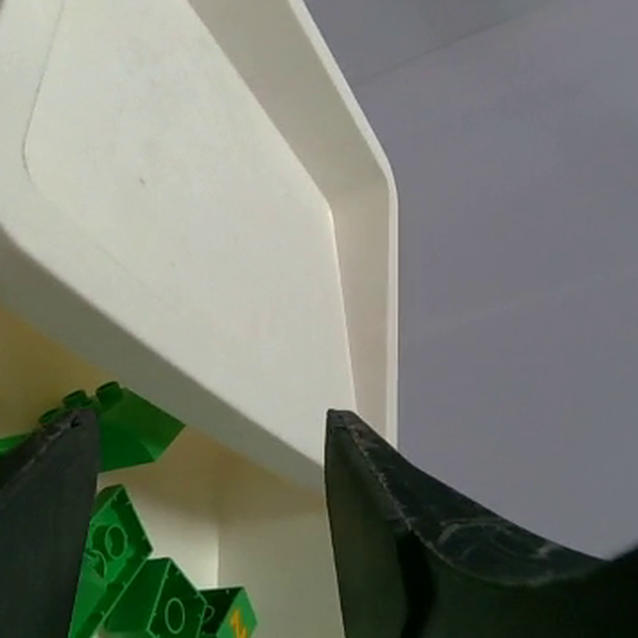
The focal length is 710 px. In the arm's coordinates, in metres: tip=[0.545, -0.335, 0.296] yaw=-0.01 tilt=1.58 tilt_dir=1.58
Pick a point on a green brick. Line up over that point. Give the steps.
Green brick: at (230, 615)
Going straight down, the gripper lands at: (90, 459)
Offset right in the image ≈ 0.115 m
Offset up in the image ≈ 0.004 m
Image right, in the arm's axes = (cos(yaw), sin(yaw)) = (cos(-0.01), sin(-0.01)) = (1.000, -0.010)
Image up, in the arm's axes = (-sin(yaw), cos(yaw)) = (0.010, 1.000)
Move = offset right * image right + offset up * image up = 0.115 * (1.000, -0.010) + 0.004 * (0.010, 1.000) = (0.115, 0.003) m
New position = tip + move = (0.545, -0.335) + (0.115, 0.003) = (0.660, -0.332) m
Distance to move = sqrt(0.115^2 + 0.003^2) = 0.115 m
Already lined up (within 0.02 m)? 0.115 >= 0.02, so no
